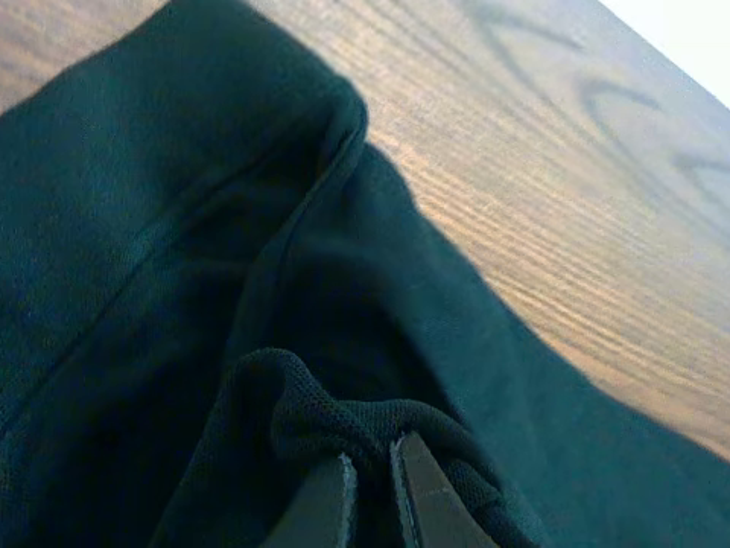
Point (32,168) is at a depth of 153 mm.
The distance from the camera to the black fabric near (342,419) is 94 mm.
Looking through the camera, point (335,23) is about 236 mm away.
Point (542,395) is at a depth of 221 mm.
